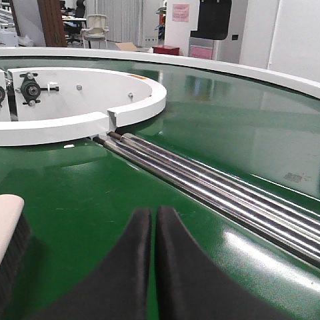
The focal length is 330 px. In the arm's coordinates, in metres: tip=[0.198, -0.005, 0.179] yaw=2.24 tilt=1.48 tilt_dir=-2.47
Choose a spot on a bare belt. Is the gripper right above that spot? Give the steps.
Bare belt: pixel (86, 193)
Going straight down, the gripper lands at: (148, 287)
Offset right in the image ~ -0.080 m
Offset up in the image ~ 0.290 m
Image right, in the arm's axes = (cos(yaw), sin(yaw)) = (cos(2.24), sin(2.24)) = (-0.620, 0.784)
Image up, in the arm's axes = (-sin(yaw), cos(yaw)) = (-0.784, -0.620)
Move = offset right * image right + offset up * image up = -0.080 * (-0.620, 0.784) + 0.290 * (-0.784, -0.620) = (-0.178, -0.243) m
Target = tip + move = (0.198, -0.005) + (-0.178, -0.243) = (0.020, -0.248) m
Distance to move = sqrt((-0.178)**2 + (-0.243)**2) = 0.301 m
Lined up (within 0.02 m)? 0.301 >= 0.02, so no
